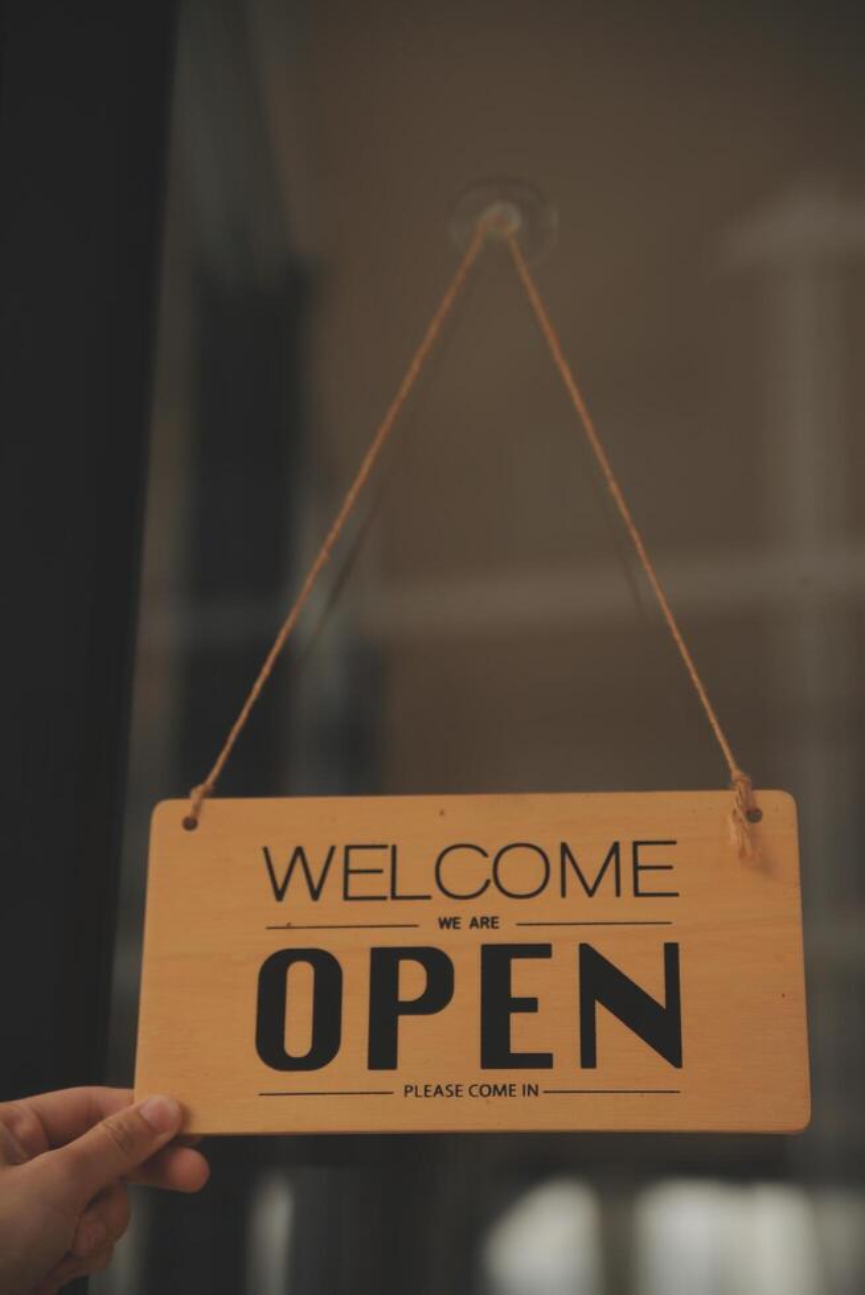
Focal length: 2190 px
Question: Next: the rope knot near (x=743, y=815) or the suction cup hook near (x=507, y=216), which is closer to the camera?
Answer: the rope knot

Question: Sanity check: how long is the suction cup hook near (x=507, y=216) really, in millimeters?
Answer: 43mm

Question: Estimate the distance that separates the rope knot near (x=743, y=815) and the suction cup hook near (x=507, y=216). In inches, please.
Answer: 12in

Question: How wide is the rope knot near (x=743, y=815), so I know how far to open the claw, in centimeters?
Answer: 1cm

